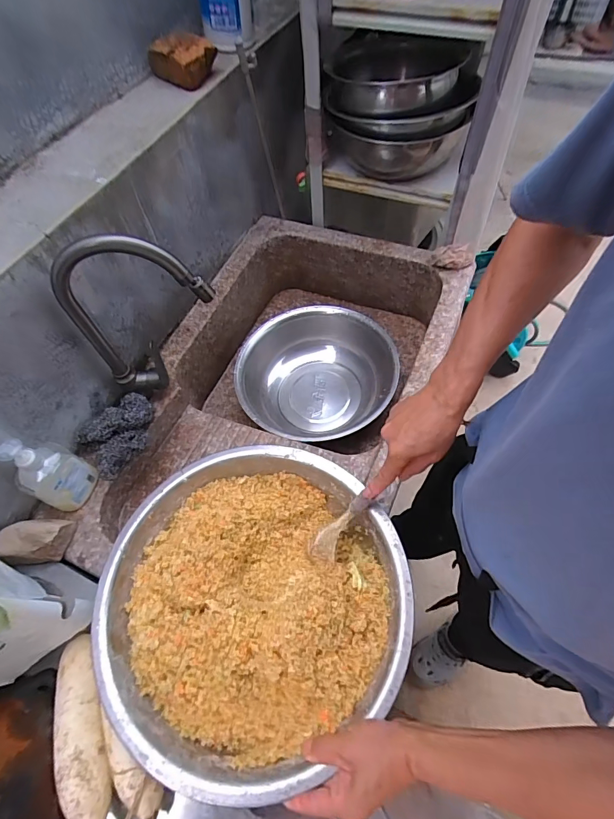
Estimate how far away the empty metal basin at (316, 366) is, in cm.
92.5
